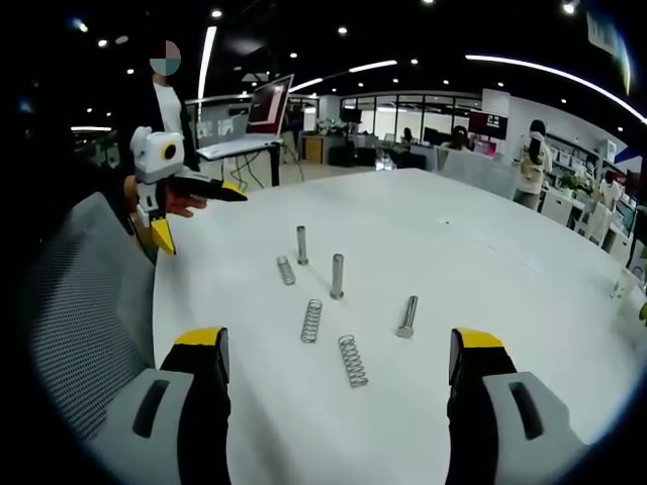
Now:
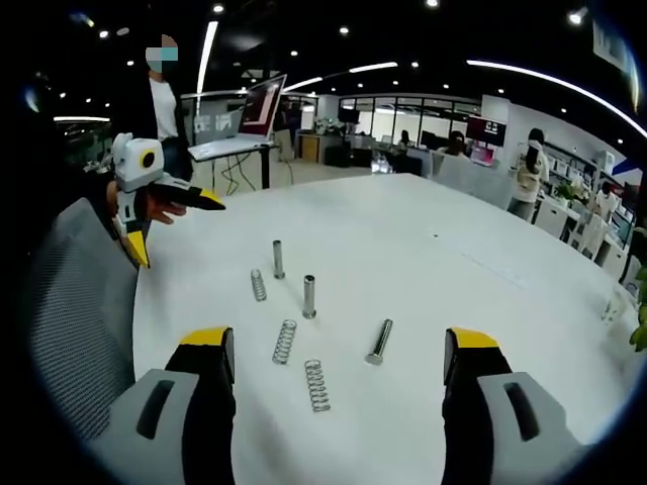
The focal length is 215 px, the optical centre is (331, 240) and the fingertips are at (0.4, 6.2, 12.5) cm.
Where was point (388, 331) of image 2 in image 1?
[414, 307]
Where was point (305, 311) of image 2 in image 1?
[333, 292]
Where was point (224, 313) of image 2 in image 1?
[251, 300]
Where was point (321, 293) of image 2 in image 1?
[346, 276]
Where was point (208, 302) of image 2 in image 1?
[233, 290]
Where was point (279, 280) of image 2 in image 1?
[303, 266]
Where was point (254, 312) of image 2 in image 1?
[281, 297]
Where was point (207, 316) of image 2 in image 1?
[232, 306]
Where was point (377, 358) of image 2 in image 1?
[408, 330]
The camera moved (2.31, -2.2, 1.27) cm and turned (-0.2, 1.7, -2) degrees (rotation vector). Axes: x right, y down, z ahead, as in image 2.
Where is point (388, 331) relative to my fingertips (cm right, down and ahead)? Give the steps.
In image 1: (414, 307)
Lens distortion: too large to triangulate
Depth by eye ≈ 22.0 cm
Right of the camera ≈ 6.3 cm
Down from the camera ≈ 10.3 cm
From the fingertips = (right, down, depth) - fingertips = (6.3, 10.3, 22.0) - (0.4, 6.2, 12.5) = (5.9, 4.1, 9.5) cm
Between the fingers? no
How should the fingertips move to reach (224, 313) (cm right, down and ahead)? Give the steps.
In image 1: (251, 300)
Lens distortion: too large to triangulate
Depth by eye ≈ 23.2 cm
Right of the camera ≈ -13.3 cm
Down from the camera ≈ 9.2 cm
From the fingertips = (right, down, depth) - fingertips = (-13.3, 9.2, 23.2) - (0.4, 6.2, 12.5) = (-13.7, 3.0, 10.7) cm
Between the fingers? no
